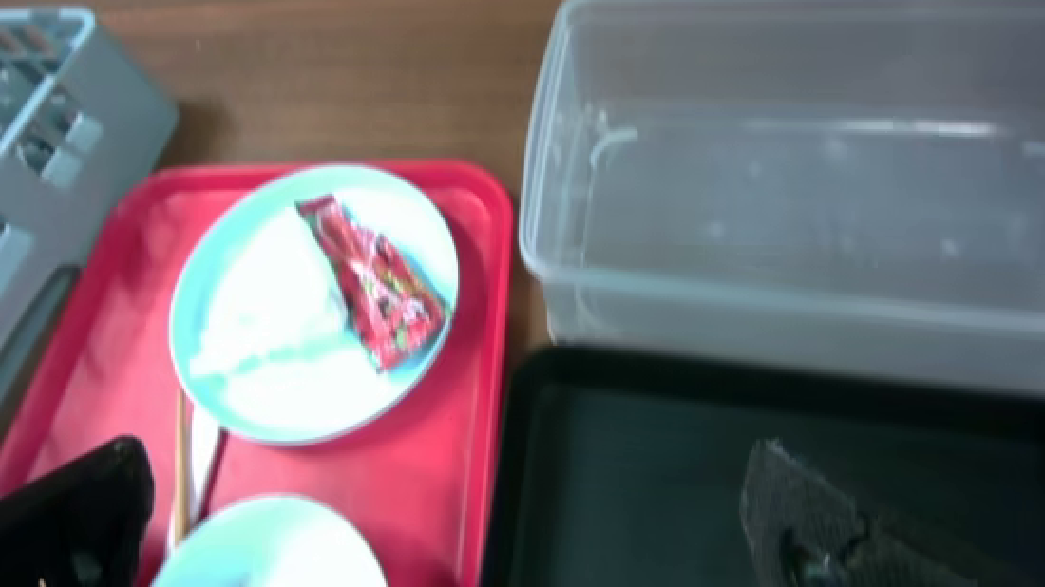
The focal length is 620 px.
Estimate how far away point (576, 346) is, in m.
0.305
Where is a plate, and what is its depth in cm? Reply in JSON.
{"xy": [297, 399], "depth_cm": 35.8}
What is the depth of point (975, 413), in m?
0.274
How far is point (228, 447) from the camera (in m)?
0.355
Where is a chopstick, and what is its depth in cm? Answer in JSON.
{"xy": [183, 424], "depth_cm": 36.3}
